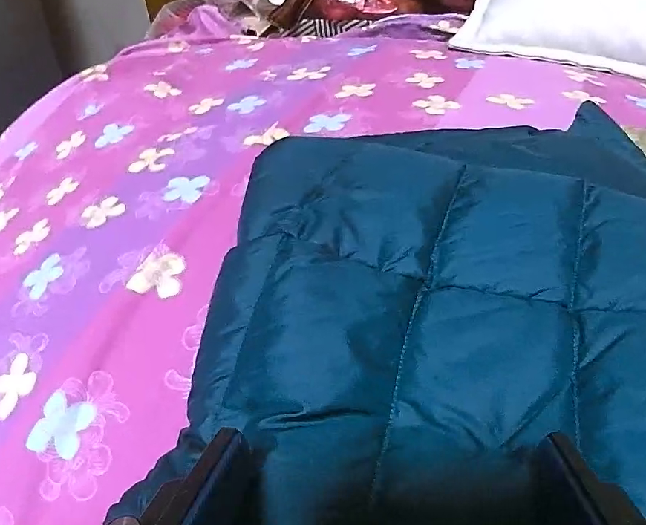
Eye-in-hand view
Input: The point at [191, 306]: more than 100 millimeters from the lens or not?
Output: yes
Input: Of the point at [446, 316] and the point at [615, 157], which sits deeper in the scene?
Output: My answer is the point at [615, 157].
Input: how far away is the point at [27, 472] from the point at [390, 17]
(Unit: millimeters)
Output: I'd say 731 millimeters.
Input: Depth reading at the point at [240, 364] in millimeters?
Output: I'd estimate 158 millimeters.
Input: How far is the point at [253, 70] to the point at [615, 157] in millimeters?
Output: I get 427 millimeters.
